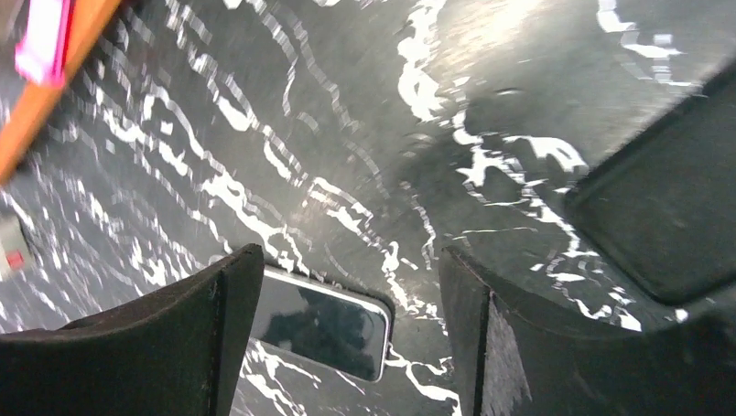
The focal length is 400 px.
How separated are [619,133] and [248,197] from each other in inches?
8.85

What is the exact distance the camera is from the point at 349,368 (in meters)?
0.29

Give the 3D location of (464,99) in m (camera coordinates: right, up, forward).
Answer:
(0.049, 0.055, 0.202)

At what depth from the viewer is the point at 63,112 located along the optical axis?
324 millimetres

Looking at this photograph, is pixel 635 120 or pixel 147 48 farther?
pixel 147 48

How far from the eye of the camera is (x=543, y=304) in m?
0.09

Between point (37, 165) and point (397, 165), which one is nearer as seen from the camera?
point (397, 165)

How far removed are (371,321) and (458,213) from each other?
9.8cm

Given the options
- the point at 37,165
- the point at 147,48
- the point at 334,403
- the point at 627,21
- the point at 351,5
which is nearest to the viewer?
the point at 627,21

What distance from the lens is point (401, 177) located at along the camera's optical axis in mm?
230

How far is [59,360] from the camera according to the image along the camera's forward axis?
1.94 inches

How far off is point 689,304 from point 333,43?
8.92 inches

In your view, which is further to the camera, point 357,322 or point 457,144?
point 357,322

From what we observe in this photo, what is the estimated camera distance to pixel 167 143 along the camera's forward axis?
0.955 ft

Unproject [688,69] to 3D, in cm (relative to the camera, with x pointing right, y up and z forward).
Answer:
(13.4, 5.8, 16.3)

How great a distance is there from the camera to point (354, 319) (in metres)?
0.27

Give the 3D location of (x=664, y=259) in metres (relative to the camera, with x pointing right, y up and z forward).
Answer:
(0.143, -0.025, 0.190)

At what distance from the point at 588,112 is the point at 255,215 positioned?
8.43 inches

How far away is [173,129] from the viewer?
0.933 ft

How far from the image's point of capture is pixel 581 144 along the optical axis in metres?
0.19

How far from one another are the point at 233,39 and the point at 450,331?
21.3cm

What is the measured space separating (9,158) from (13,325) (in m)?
0.31

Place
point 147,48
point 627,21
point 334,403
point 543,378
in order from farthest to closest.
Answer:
point 334,403, point 147,48, point 627,21, point 543,378
